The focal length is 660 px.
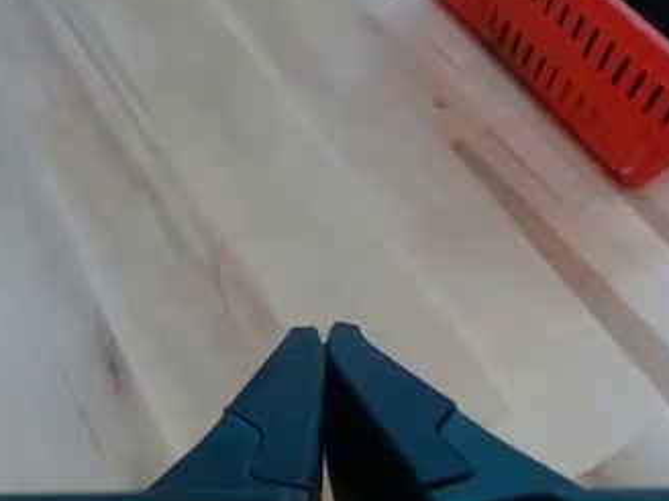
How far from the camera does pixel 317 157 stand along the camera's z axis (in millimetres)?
230

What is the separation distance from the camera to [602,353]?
0.689ft

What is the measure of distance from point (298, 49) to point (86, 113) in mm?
86

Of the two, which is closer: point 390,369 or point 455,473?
point 455,473

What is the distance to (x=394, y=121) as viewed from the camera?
0.25 m

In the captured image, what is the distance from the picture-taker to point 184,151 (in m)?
0.22

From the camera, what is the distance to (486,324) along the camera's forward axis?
208 mm

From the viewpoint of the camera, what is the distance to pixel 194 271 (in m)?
0.20

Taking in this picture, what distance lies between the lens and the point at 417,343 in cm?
19.9

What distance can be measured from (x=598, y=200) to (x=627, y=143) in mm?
21

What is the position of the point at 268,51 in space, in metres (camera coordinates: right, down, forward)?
(-0.026, -0.077, 0.254)

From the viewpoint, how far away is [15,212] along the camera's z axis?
195mm

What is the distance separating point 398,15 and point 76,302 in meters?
0.18

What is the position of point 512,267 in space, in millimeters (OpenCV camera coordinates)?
(57, 5, 221)

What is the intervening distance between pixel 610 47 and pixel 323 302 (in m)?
0.12

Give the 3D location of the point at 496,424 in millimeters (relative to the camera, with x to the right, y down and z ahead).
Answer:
(45, 49, 191)

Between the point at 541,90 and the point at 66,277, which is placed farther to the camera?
the point at 541,90

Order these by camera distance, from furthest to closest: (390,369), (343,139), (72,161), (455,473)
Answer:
(343,139) > (72,161) > (390,369) > (455,473)

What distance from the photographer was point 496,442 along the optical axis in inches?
2.70

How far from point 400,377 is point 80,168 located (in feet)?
0.53

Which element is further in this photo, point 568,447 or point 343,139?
point 343,139

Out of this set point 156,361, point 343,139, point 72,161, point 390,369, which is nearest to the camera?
point 390,369

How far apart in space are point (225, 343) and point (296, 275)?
3.1cm
